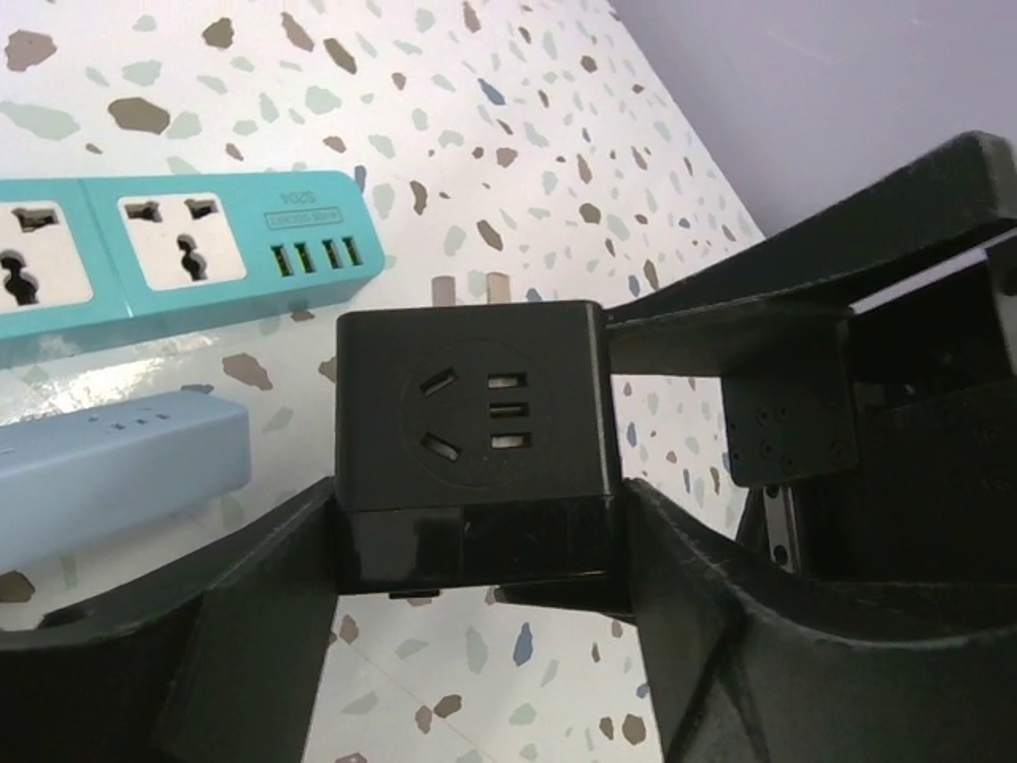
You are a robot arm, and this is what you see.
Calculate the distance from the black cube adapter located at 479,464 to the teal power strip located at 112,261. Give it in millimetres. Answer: 154 mm.
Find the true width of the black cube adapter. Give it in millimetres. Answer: 57 mm.
